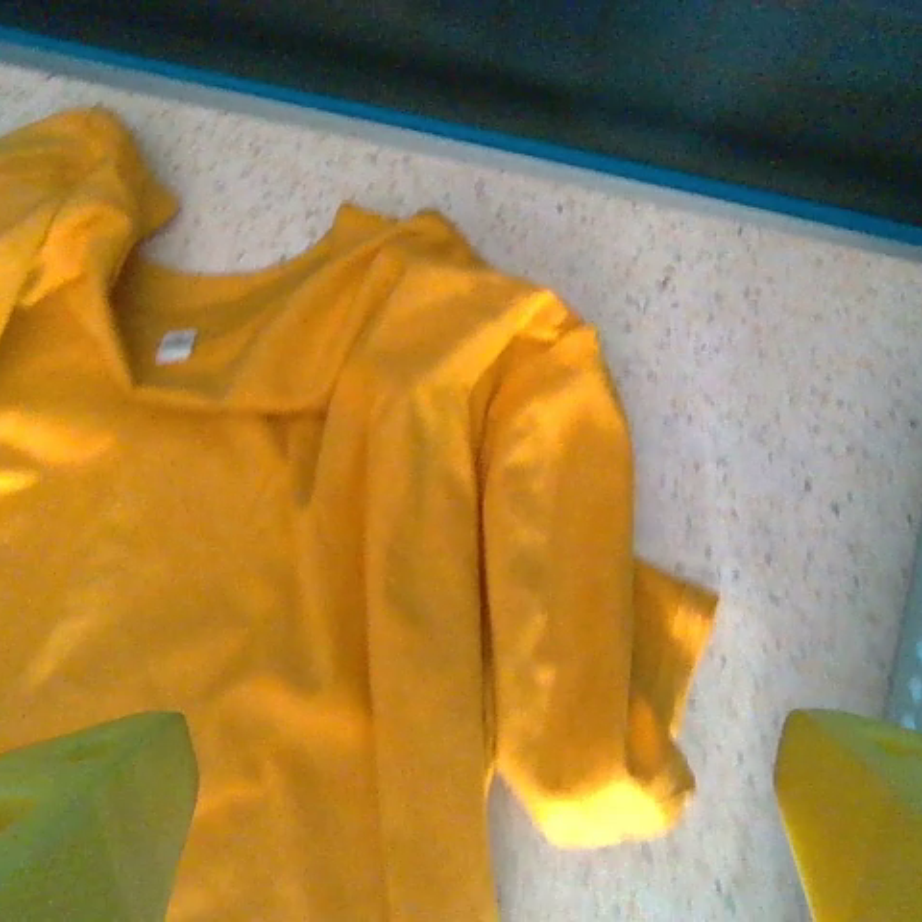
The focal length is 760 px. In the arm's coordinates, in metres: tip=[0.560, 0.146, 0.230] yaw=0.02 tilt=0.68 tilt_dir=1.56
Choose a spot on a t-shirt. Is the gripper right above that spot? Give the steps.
T-shirt: pixel (241, 577)
Going straight down, the gripper lands at: (470, 676)
Error right in the picture ≈ -0.089 m
Error up in the picture ≈ 0.037 m
Picture right, in the arm's axes = (cos(yaw), sin(yaw)) = (cos(0.02), sin(0.02)) = (1.000, 0.020)
Picture up, in the arm's axes = (-sin(yaw), cos(yaw)) = (-0.020, 1.000)
Move = error right * picture right + error up * picture up = -0.089 * (1.000, 0.020) + 0.037 * (-0.020, 1.000) = (-0.090, 0.035) m
New position = tip + move = (0.560, 0.146) + (-0.090, 0.035) = (0.470, 0.181) m
Distance to move = sqrt((-0.090)^2 + 0.035^2) = 0.097 m
Lined up (within 0.02 m)? 0.097 >= 0.02, so no
